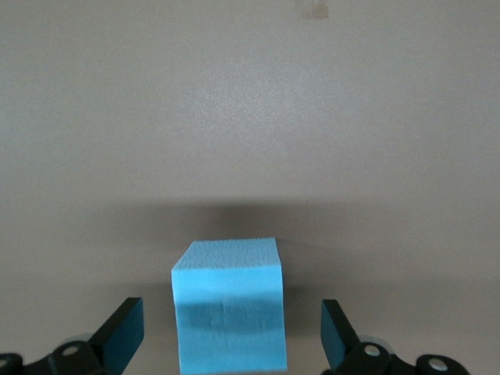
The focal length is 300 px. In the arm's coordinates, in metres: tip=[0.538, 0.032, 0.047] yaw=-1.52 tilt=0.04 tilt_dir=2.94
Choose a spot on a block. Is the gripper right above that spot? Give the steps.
Block: at (228, 305)
Going straight down, the gripper lands at: (233, 305)
Offset right in the picture ~ 0.000 m
Offset up in the picture ~ 0.010 m
Picture right, in the arm's axes = (cos(yaw), sin(yaw)) = (cos(-1.52), sin(-1.52)) = (0.051, -0.999)
Picture up, in the arm's axes = (-sin(yaw), cos(yaw)) = (0.999, 0.051)
Move = offset right * picture right + offset up * picture up = 0.000 * (0.051, -0.999) + 0.010 * (0.999, 0.051) = (0.010, 0.001) m
New position = tip + move = (0.538, 0.032) + (0.010, 0.001) = (0.548, 0.033) m
Length of the move = sqrt(0.010**2 + 0.001**2) = 0.010 m
Lined up (within 0.02 m)? 0.010 < 0.02, so yes
